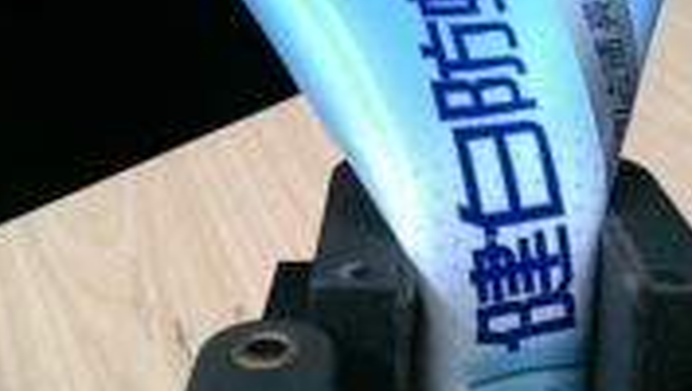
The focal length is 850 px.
Q1. How far off is the tube @ column 475, row 111 from whoever took this picture? Reply in plain English.
A1. From the lens, the tube @ column 475, row 111 is about 8.1 centimetres away.

Q2. Depth check: is the surface at column 334, row 5 in front of the surface at column 80, row 322 from the camera's point of view?
A2. yes

Q3. Of the surface at column 263, row 279 and the surface at column 330, row 267, is the latter farther from the camera?
A3. no

Q4. Estimate the distance that separates the surface at column 467, row 318 and the tube @ column 475, row 111. Reply in plain English.
A4. The segment joining the surface at column 467, row 318 and the tube @ column 475, row 111 has a length of 2.0 centimetres.

Q5. Tell me the distance between the surface at column 392, row 189 and the surface at column 334, row 5. Reply in plain English.
A5. The distance of the surface at column 392, row 189 from the surface at column 334, row 5 is about 1.9 centimetres.

Q6. How far back from the lens is the surface at column 494, row 322? Reply in plain English.
A6. The estimated depth of the surface at column 494, row 322 from the camera is 8.0 centimetres.

